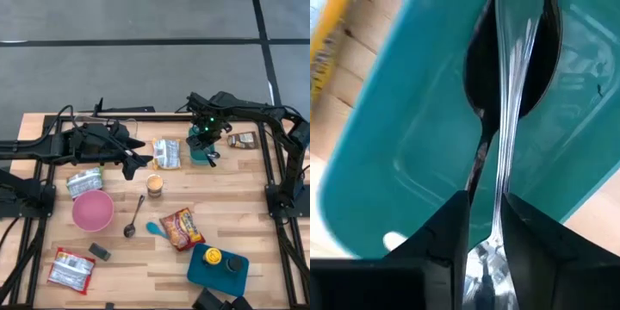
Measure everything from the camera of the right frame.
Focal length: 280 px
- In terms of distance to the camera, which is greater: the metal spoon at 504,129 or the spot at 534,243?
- the metal spoon at 504,129
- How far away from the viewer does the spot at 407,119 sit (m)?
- around 0.152 m
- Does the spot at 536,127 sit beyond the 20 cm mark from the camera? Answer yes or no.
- no
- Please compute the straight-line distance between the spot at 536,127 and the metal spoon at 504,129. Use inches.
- around 1.5 in
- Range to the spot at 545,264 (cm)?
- around 6.4 cm
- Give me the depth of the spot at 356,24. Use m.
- around 0.147 m
